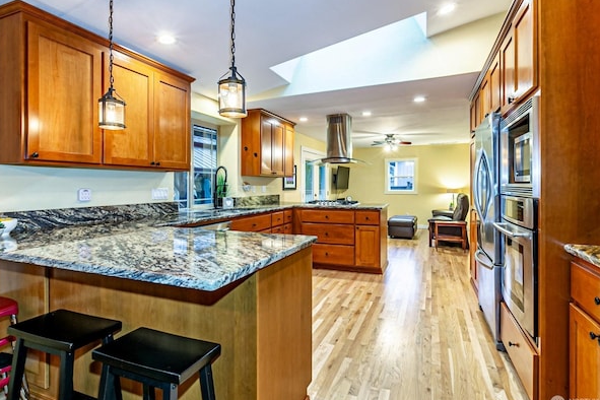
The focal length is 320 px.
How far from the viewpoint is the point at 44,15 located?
201cm

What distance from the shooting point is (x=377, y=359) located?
7.19ft

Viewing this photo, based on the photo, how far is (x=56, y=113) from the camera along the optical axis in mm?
2090

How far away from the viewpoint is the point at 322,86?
3.81m

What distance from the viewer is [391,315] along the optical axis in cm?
297

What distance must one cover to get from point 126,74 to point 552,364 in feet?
10.9

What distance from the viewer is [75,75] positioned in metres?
2.19

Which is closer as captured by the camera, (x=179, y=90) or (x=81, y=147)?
(x=81, y=147)

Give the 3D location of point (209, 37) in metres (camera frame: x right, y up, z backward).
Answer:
(-0.72, 1.29, -2.56)

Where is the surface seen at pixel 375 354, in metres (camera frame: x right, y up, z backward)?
(0.54, -1.10, -2.26)

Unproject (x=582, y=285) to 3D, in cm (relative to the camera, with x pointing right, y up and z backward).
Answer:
(126, -38, -142)

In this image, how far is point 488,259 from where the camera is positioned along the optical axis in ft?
8.08

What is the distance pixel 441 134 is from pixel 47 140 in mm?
7084

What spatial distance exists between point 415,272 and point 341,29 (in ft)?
10.8

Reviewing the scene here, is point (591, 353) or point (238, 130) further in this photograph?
point (238, 130)

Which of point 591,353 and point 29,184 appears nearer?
point 591,353

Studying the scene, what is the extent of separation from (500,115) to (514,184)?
58 cm

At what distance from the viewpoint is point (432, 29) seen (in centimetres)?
303

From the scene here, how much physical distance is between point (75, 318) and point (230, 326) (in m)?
0.73

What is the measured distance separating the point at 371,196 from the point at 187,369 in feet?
29.7

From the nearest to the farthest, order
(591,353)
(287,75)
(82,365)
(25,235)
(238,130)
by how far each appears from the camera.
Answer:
(591,353)
(82,365)
(25,235)
(287,75)
(238,130)

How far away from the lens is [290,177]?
5.86 m

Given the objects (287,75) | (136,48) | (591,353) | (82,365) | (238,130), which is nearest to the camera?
(591,353)
